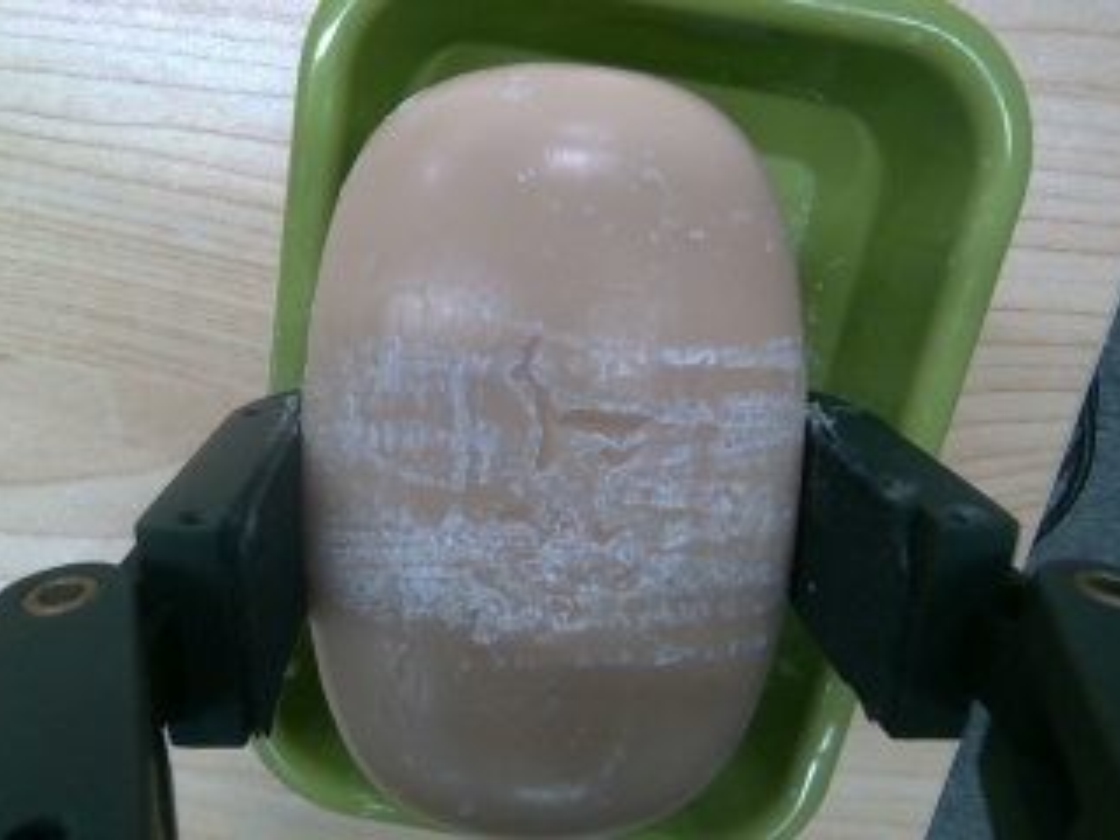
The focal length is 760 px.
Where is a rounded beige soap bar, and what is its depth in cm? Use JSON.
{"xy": [554, 376], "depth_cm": 6.9}
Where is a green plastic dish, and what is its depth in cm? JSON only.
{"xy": [869, 85], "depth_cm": 10.3}
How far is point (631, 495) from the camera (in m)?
0.072
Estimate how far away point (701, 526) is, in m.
0.074
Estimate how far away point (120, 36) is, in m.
0.129
